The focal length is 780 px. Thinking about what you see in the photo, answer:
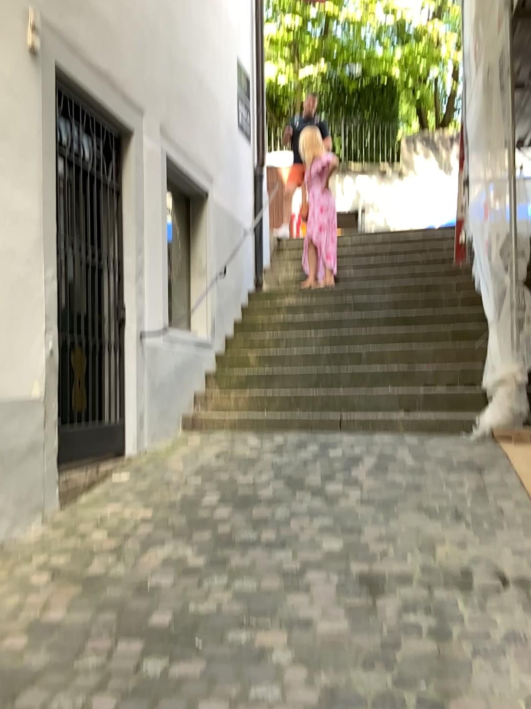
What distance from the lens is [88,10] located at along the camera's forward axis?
4.40 metres

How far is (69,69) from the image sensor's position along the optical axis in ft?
13.9

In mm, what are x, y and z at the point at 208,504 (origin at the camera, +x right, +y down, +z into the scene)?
(-289, 761, 3934)

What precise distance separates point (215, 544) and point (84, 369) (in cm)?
162

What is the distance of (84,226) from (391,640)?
299 centimetres

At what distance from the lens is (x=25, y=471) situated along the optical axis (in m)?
3.66

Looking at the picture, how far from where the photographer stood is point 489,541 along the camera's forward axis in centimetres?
317

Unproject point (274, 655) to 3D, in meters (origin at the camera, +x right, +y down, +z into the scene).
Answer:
(0.03, 0.90, 2.31)

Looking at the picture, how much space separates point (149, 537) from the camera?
11.3 ft

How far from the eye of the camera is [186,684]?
7.12ft

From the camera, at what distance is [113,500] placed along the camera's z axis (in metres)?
4.10

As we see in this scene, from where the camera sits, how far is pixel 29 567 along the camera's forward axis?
124 inches

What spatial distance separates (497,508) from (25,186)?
269 cm

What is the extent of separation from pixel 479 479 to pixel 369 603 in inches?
66.2

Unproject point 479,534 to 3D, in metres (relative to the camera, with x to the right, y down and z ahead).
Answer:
(0.90, 0.76, 3.27)

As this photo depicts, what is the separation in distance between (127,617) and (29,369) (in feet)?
5.01

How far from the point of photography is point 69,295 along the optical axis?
433cm
